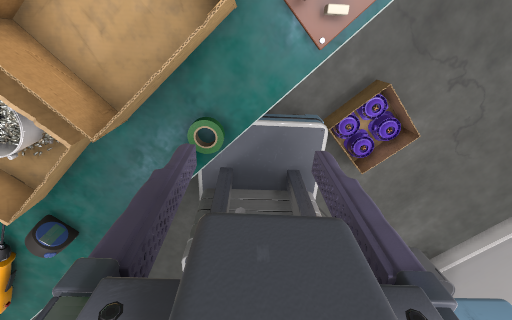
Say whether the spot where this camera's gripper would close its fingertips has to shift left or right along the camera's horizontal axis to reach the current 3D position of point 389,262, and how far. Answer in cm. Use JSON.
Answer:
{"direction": "right", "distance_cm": 4.6}

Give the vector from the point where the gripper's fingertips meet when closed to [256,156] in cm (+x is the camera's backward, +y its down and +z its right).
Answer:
(-88.4, -1.4, 0.3)

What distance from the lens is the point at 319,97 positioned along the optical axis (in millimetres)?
1166

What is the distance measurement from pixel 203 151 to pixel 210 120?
58mm

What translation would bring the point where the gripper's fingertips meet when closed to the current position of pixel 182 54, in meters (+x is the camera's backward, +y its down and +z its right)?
(-0.151, -0.138, -0.097)

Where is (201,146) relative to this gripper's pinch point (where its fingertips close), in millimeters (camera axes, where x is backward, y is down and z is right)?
(-256, -22, -95)

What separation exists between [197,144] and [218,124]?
5.1 centimetres

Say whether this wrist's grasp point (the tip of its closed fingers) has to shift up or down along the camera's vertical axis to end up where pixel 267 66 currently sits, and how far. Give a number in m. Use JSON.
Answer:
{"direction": "up", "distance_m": 0.148}

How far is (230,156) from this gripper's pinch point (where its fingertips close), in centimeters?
88.8

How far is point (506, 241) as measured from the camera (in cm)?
147.0

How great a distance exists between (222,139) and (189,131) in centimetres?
5.7

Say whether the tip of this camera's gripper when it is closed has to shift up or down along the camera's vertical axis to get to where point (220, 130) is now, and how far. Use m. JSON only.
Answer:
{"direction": "up", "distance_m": 0.049}

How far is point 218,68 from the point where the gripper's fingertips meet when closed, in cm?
26.8

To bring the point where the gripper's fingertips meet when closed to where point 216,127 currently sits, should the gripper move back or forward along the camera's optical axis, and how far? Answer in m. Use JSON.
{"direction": "forward", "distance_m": 0.241}

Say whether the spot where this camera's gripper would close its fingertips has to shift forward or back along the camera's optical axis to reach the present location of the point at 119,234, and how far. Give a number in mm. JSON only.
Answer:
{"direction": "back", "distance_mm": 84}

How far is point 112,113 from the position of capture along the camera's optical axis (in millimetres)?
396

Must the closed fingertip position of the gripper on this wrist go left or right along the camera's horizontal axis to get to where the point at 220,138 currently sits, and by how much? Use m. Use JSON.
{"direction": "left", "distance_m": 0.061}

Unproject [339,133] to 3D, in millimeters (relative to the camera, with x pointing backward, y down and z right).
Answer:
(-1195, -131, 412)

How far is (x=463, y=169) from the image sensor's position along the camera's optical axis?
136.3cm

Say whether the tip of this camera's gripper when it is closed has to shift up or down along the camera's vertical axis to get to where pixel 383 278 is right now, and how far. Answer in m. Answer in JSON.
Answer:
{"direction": "down", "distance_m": 0.040}
